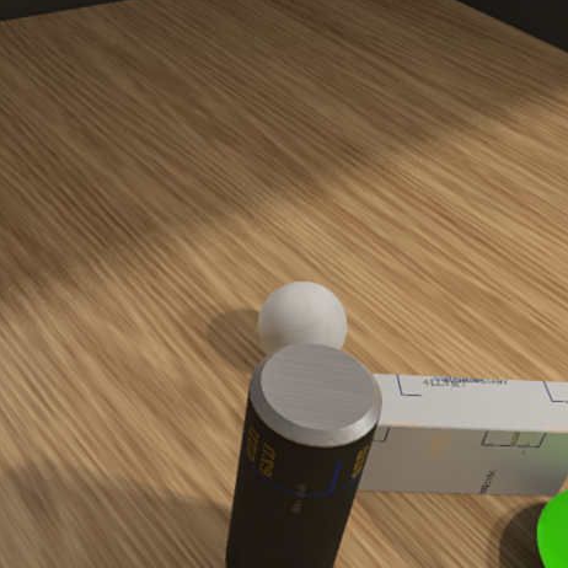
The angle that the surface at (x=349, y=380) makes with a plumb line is 90°.
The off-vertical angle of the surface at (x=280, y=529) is 0°.
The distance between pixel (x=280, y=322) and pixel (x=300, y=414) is 17.2 cm.
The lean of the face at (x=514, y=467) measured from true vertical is 0°.
